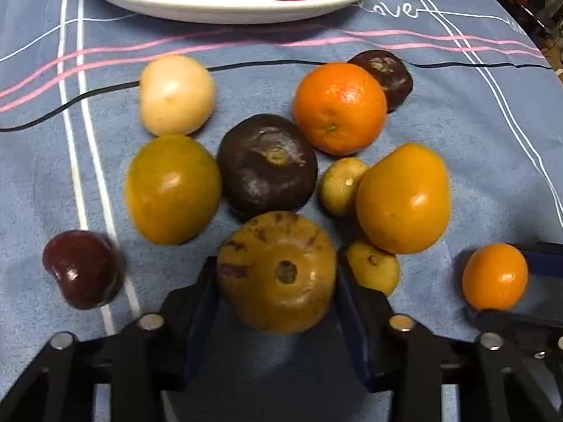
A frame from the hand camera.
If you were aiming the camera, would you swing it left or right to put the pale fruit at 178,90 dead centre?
Left.
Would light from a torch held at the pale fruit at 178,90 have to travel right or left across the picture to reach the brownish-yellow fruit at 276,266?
Right.
